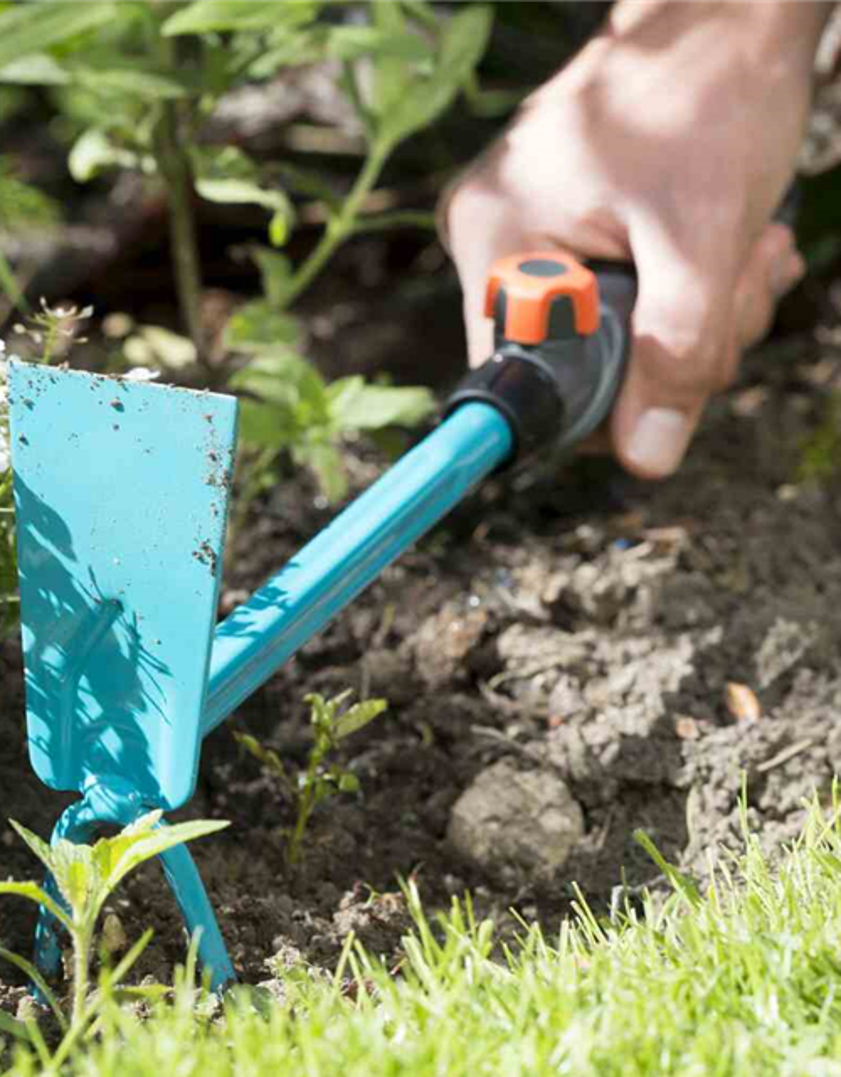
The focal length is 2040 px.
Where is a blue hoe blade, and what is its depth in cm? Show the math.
Pixel: (118, 574)
Edge pixels: (115, 379), (145, 803)
Size in the image = sqrt((145 - 115)^2 + (803 - 379)^2) = 425 px
Real size: about 9.3 cm
Depth = focal length * real size / size in the image = 2040 * 9.3 / 425 = 44.6 cm
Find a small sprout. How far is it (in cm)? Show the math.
Pixel: (317, 763)
Edge pixels: (286, 859), (349, 692)
Size in the image = sqrt((349 - 286)^2 + (859 - 692)^2) = 178 px
Real size: about 4.4 cm
Depth = focal length * real size / size in the image = 2040 * 4.4 / 178 = 50.4 cm
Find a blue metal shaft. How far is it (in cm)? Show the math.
Pixel: (350, 554)
Edge pixels: (202, 722), (498, 413)
Size in the image = sqrt((498 - 202)^2 + (722 - 413)^2) = 428 px
Real size: about 10.2 cm
Depth = focal length * real size / size in the image = 2040 * 10.2 / 428 = 48.6 cm
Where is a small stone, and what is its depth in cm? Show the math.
Pixel: (517, 822)
Edge pixels: (451, 815), (582, 828)
Size in the image = sqrt((582 - 451)^2 + (828 - 815)^2) = 132 px
Real size: about 3.3 cm
Depth = focal length * real size / size in the image = 2040 * 3.3 / 132 = 51.0 cm
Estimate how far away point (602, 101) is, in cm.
58.9
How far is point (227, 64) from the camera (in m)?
0.598
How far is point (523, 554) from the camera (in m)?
0.617
